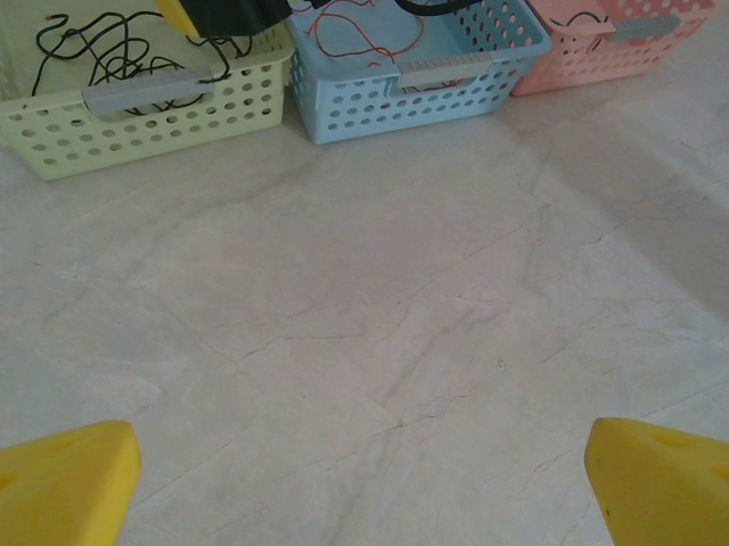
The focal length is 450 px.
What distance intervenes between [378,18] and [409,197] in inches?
8.59

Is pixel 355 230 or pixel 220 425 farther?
pixel 355 230

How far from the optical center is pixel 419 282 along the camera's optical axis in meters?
0.346

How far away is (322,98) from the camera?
327 mm

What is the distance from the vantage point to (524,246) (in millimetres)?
376

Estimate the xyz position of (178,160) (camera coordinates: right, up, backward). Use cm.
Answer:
(-14.4, 9.1, -35.8)

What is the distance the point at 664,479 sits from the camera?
0.234 feet

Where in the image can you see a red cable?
(359,41)

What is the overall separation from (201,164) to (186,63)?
0.110m

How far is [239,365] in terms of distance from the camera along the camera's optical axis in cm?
30.0

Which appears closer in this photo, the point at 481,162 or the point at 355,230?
the point at 355,230

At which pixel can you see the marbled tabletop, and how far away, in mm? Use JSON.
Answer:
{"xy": [376, 296], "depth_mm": 336}

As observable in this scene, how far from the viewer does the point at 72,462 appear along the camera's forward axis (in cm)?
7.3

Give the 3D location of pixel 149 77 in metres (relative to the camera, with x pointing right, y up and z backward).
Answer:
(-0.133, 0.126, -0.283)

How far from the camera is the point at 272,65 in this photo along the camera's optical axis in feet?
1.038

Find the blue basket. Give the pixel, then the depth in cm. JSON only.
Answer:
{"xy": [398, 91], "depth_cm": 34.7}

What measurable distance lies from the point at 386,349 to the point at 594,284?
0.189 m

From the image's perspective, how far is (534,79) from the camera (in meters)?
0.427

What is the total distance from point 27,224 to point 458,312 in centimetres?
32.0

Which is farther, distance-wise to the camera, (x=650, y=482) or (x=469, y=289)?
(x=469, y=289)
